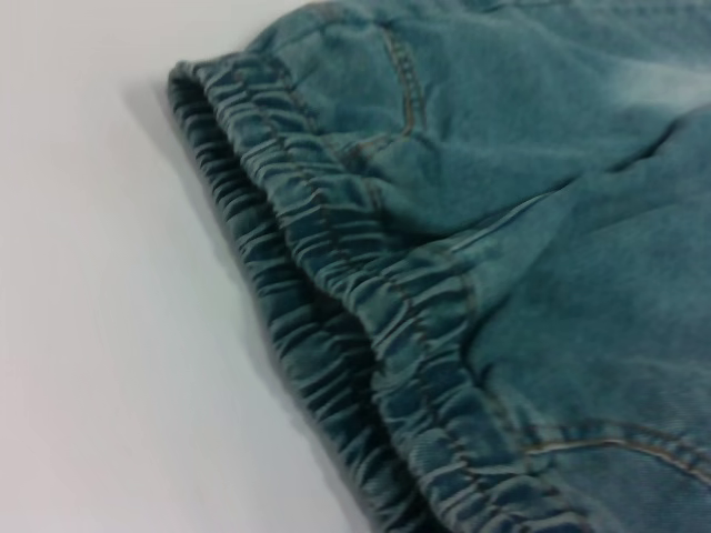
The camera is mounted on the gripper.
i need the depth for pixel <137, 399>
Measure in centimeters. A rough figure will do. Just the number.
18
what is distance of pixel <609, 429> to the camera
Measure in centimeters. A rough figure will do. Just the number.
22
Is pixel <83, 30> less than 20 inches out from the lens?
yep
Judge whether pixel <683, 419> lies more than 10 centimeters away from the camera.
yep
